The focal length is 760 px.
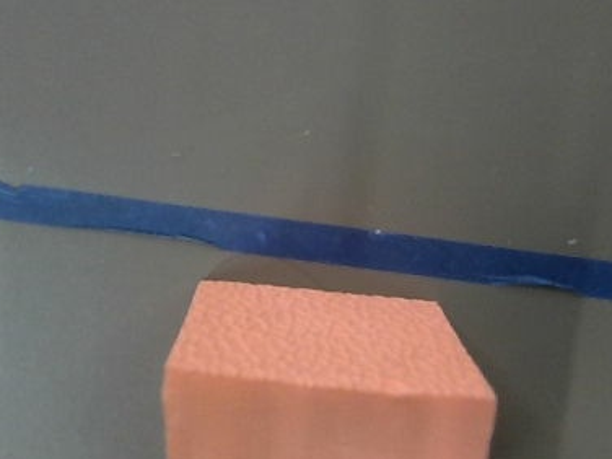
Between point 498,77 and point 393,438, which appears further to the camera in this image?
point 498,77

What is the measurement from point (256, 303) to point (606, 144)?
91mm

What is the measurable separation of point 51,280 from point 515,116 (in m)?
0.12

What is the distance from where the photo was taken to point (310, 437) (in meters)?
0.13

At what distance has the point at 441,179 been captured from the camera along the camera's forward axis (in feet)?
0.60

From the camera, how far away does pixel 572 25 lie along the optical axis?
6.96 inches

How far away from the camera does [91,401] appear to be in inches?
7.54

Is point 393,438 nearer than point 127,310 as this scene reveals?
Yes

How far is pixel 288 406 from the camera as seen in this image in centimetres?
13.0

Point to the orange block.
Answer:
(326, 445)

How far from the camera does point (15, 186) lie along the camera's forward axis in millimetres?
181

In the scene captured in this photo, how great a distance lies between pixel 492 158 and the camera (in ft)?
0.60

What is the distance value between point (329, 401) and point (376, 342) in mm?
26

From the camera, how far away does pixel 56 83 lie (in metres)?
0.18

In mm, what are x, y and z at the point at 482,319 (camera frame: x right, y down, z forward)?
(44, 23, 189)

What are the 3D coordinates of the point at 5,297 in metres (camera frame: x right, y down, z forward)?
(-0.075, 0.017, 0.186)
